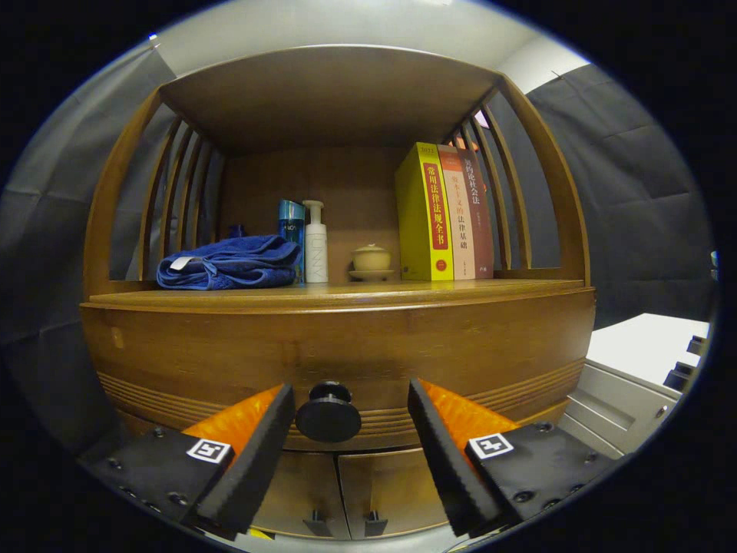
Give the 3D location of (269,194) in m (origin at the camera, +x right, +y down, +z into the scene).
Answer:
(-0.254, -0.249, 0.592)

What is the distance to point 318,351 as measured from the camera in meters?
0.175

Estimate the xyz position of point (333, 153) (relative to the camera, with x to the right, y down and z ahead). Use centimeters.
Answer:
(-8.9, -38.5, 60.7)

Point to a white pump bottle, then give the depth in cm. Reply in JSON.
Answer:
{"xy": [316, 242], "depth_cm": 55.9}

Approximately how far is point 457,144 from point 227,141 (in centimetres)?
57.8

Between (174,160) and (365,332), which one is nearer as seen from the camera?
(365,332)

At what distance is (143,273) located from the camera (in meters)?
0.263

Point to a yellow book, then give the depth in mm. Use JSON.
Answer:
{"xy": [423, 211], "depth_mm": 456}

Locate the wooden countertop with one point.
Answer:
(483, 290)

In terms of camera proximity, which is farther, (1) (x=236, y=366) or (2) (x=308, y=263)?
(2) (x=308, y=263)

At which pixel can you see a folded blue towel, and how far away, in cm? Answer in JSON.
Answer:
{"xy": [229, 263], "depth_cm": 29.6}

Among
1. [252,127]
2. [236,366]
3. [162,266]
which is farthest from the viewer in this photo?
[252,127]

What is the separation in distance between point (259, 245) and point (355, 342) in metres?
0.263

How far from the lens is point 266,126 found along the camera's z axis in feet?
1.492

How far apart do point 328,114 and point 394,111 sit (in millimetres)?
147

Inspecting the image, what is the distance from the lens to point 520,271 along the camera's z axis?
361 millimetres

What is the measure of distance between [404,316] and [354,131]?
1.865 ft

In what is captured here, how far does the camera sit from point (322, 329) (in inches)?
6.93

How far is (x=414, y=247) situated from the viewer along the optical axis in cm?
52.2

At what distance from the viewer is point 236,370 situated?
16.7 centimetres

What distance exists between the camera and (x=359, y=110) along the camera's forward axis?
0.433 m
